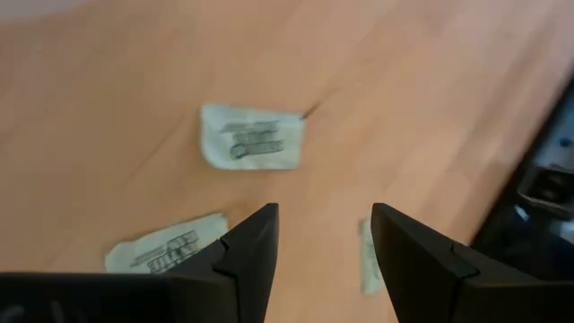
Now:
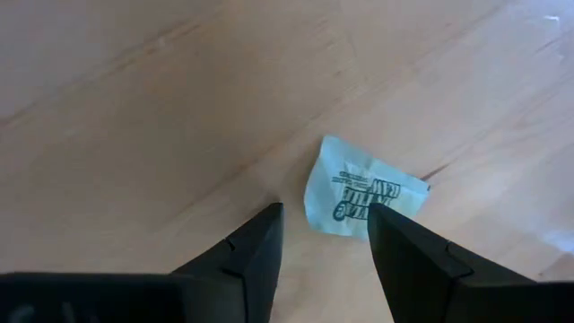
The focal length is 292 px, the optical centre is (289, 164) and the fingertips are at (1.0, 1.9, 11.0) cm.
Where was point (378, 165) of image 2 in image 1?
[254, 114]
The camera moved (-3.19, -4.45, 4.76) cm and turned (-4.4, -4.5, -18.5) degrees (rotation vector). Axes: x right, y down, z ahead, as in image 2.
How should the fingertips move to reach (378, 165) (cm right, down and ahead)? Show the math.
Match in image 1: (254, 114)
Lens distortion: small
With the camera's turn undone = (254, 114) rotated by (4.4, 4.5, 18.5) degrees = (298, 86)
Shift in x = 298 - 378 = -80 px
Pixels from centre = 298 - 289 = 9 px
Depth = (focal length · move right - pixels from centre · move ahead) / shift = (292 · (-3.19) - 9 · 4.76) / (-80) = (-931.48 - 42.84) / (-80) = -974.32 / (-80) = 12.2 cm
Right of the camera = (x - centre x) · depth / focal length = (378 - 289) · 12.2 / 292 = 3.7 cm
Down from the camera = (y - centre y) · depth / focal length = (165 - 164) · 12.2 / 292 = 0.0 cm
From the fingertips = (right, down, depth) - fingertips = (3.7, 0.0, 12.2) - (1.0, 1.9, 11.0) = (2.7, -1.9, 1.2) cm
Is that point where the fingertips would close? no
